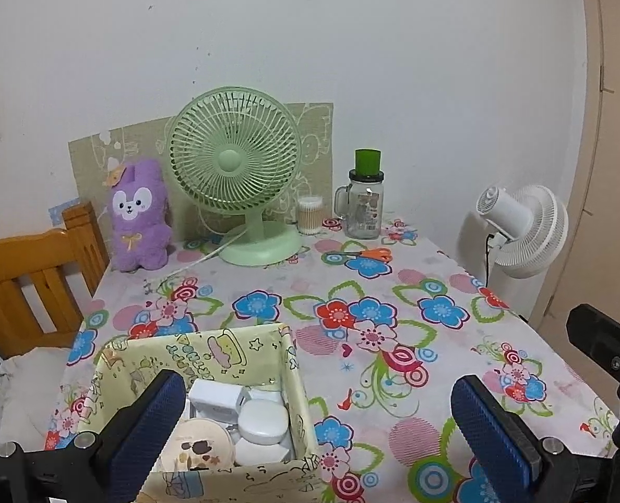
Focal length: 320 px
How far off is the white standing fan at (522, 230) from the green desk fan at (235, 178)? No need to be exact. 76 cm
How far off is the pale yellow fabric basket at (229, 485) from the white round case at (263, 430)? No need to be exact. 8 cm
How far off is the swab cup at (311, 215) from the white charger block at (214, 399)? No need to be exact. 49 cm
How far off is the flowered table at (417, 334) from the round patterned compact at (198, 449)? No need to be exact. 32 cm
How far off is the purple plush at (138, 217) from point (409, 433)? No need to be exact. 58 cm
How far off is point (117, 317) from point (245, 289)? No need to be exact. 23 cm
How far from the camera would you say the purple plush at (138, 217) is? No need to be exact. 56 cm
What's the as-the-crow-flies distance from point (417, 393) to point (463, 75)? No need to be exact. 81 cm
